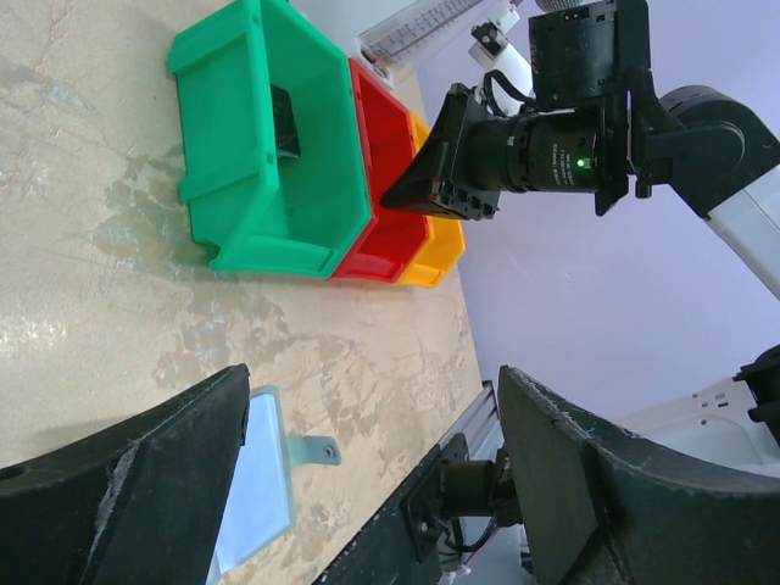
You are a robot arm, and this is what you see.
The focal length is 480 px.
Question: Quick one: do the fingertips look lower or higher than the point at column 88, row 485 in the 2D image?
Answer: The fingertips are higher in the 2D image.

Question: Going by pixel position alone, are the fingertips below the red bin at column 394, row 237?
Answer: Yes.

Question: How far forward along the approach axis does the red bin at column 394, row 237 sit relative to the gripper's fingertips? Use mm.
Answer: That'd be 293 millimetres.

